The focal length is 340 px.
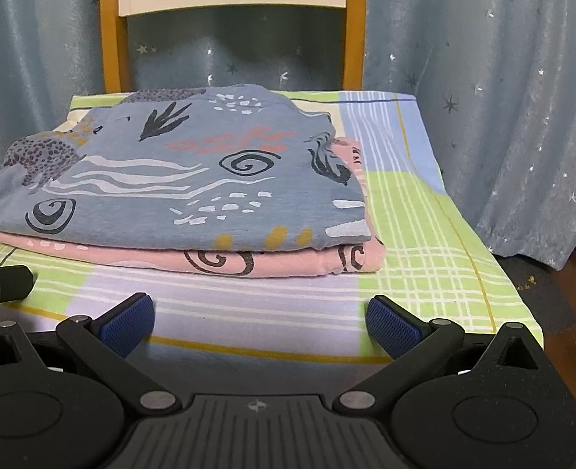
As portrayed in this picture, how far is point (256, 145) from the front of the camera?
0.21m

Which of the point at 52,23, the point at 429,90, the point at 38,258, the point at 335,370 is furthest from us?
the point at 429,90

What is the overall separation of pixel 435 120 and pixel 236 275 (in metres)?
0.48

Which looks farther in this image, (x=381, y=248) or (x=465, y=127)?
(x=465, y=127)

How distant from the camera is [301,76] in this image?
0.50 m

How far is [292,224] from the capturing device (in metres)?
0.15

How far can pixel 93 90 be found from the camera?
421mm

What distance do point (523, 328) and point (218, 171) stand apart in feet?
0.53

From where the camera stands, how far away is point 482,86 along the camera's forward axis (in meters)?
0.42

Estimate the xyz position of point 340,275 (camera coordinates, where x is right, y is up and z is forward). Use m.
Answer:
(0.026, -0.020, 0.164)

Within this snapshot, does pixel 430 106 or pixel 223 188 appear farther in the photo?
pixel 430 106

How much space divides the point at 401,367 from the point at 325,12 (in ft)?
1.65

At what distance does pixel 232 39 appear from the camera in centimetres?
44.5

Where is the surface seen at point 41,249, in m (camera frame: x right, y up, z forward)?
(-0.142, -0.010, 0.157)

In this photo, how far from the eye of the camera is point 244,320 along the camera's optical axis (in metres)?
0.14

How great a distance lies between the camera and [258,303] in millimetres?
148

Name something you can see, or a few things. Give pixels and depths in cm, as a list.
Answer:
- folded blue-grey garment (189,186): 17.3 cm
- blue star-patterned curtain (487,77): 40.8 cm
- folded pink garment (284,262): 15.4 cm
- plaid cloth (433,235): 19.4 cm

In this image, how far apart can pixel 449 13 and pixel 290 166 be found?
44.4 centimetres
